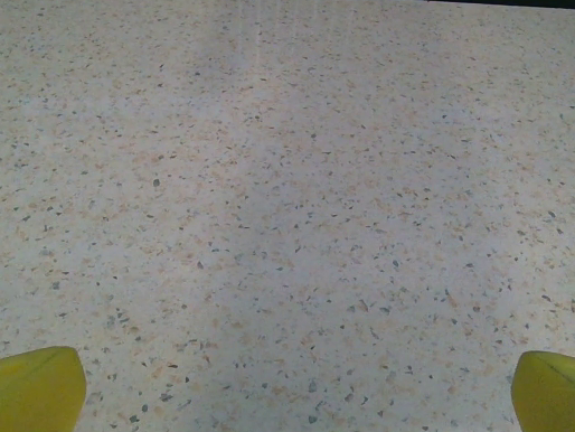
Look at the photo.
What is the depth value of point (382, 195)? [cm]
23.4 centimetres
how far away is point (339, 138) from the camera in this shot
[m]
0.263 metres
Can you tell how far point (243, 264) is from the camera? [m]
0.199 metres
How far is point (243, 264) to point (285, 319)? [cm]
3.3 centimetres
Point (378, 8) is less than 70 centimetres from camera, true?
yes
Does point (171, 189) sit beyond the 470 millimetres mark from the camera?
no
